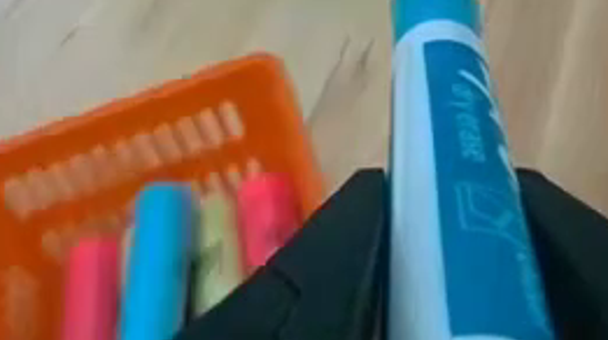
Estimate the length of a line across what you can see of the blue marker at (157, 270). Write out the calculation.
Actual span ≈ 1.7 cm
Edge pixels: (127, 267), (188, 274)
Span in pixels = √((188 - 127)² + (274 - 267)²) = 61 px
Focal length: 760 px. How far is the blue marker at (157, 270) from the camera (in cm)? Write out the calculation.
Distance from the camera = focal length · actual span / span in pixels = 760 · 1.7 / 61 = 21.2 cm
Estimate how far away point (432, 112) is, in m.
0.102
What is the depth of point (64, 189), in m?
0.235
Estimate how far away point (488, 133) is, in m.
0.099
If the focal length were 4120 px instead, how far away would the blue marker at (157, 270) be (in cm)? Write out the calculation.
Distance from the camera = focal length · actual span / span in pixels = 4120 · 1.7 / 61 = 114.8 cm
